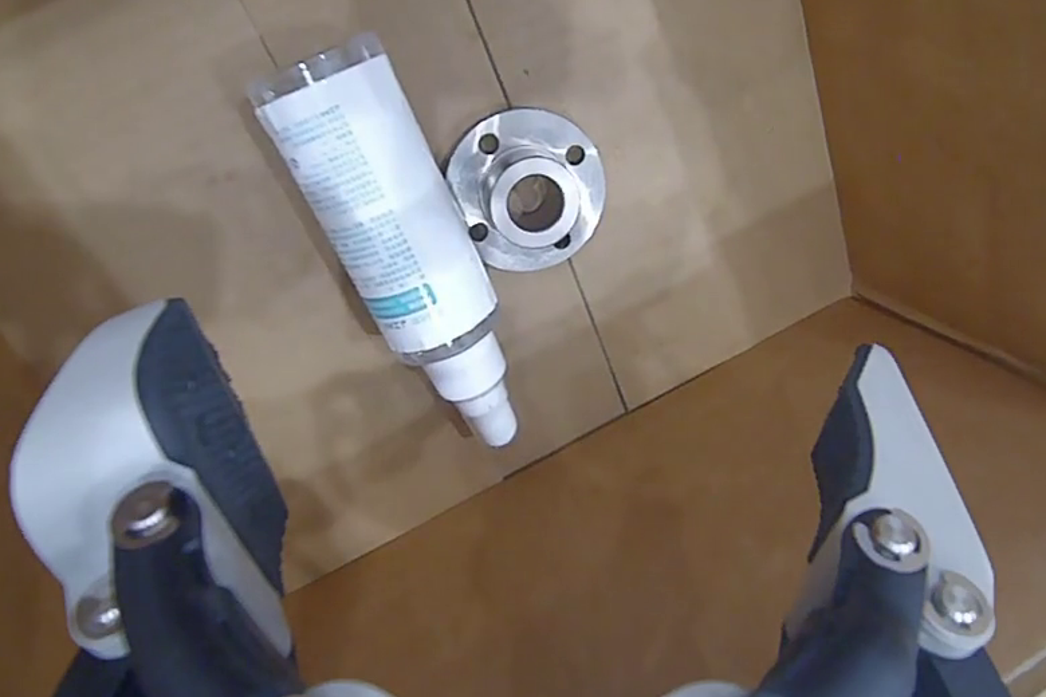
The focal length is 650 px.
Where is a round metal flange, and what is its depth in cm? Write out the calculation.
Position in the image: (542, 188)
Opposite edges: (499, 113), (564, 260)
Span in pixels = √((564 − 499)² + (260 − 113)²) = 161 px
Real span ≈ 5.5 cm
Distance from the camera = focal length × real span / span in pixels = 650 × 5.5 / 161 = 22.2 cm
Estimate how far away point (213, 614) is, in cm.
7.2
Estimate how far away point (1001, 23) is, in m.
0.166
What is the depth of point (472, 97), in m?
0.214
